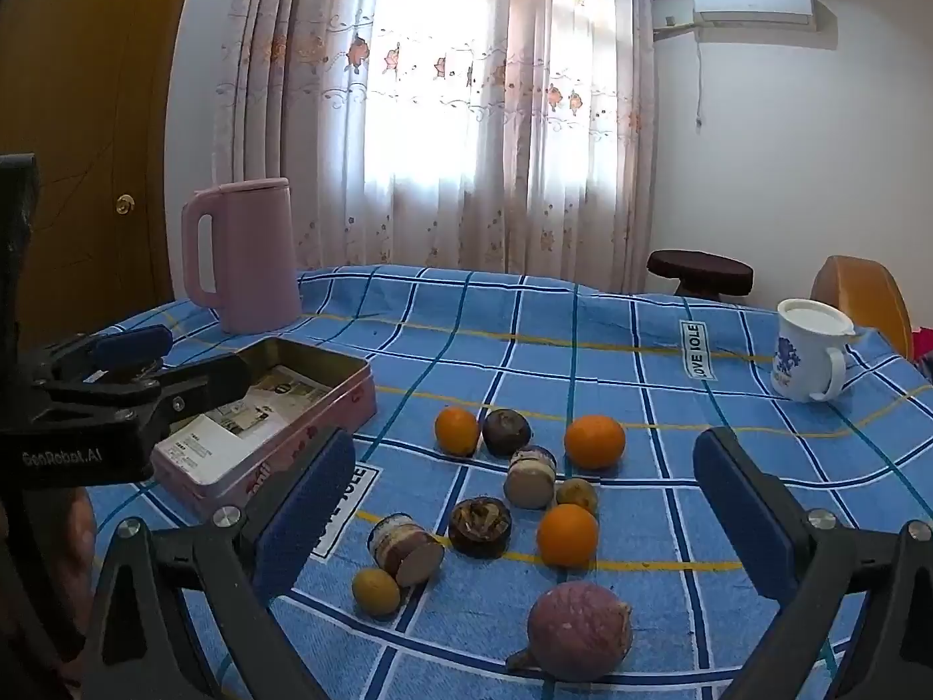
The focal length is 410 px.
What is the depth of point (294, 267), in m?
0.545
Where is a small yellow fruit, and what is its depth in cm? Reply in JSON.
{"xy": [376, 590], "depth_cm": 16.1}
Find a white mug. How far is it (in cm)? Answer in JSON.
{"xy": [812, 331], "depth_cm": 35.1}
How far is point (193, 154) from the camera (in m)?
0.769
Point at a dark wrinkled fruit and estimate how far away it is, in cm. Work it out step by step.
Pixel: (505, 430)
Endpoints: (485, 444), (524, 417)
Apparent size = √((524 − 485)² + (444 − 417)²) = 47 px
Real size ≈ 3.8 cm
Depth = focal length × real size ÷ apparent size = 410 × 3.8 ÷ 47 = 33.1 cm
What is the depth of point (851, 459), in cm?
26.9
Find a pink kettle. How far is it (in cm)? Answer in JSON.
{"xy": [254, 259], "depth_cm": 47.4}
